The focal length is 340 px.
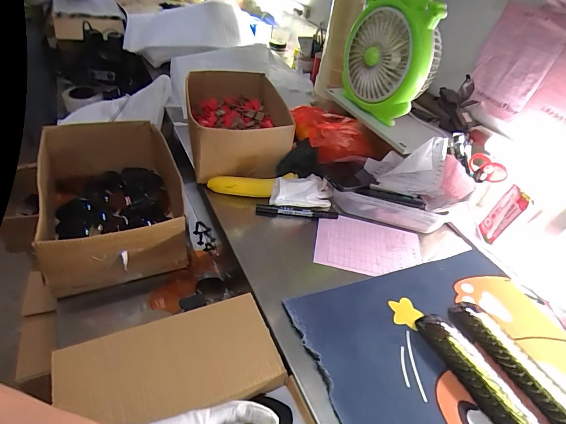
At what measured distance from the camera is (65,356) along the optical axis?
1.413 feet

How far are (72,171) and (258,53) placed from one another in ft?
2.265

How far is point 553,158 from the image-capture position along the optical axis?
62.8 cm

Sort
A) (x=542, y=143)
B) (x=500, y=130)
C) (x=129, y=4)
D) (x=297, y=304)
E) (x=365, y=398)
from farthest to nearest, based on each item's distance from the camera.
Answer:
(x=129, y=4)
(x=500, y=130)
(x=542, y=143)
(x=297, y=304)
(x=365, y=398)

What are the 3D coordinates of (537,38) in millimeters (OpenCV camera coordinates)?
(459, -312, 618)

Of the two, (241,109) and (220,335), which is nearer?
(220,335)

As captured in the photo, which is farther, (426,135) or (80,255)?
(426,135)

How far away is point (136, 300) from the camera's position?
2.244ft

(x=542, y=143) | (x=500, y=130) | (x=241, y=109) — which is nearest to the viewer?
(x=542, y=143)

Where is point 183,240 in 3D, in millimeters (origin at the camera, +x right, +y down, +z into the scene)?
(-197, 56, 680)

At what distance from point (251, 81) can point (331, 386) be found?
75.5 cm

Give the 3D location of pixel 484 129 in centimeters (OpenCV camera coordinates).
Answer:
(43.0, -17.6, 73.1)

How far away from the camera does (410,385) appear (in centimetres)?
46.2

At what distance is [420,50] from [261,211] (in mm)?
434

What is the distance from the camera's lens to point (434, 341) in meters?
0.510

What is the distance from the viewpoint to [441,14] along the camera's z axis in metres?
0.586

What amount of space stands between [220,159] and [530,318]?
2.077 feet

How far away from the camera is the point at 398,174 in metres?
0.727

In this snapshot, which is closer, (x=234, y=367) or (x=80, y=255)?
(x=234, y=367)

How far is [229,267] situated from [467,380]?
487mm

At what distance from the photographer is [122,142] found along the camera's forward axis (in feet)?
2.889

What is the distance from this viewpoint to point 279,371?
46.2cm

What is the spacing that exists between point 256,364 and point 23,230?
92.5 cm
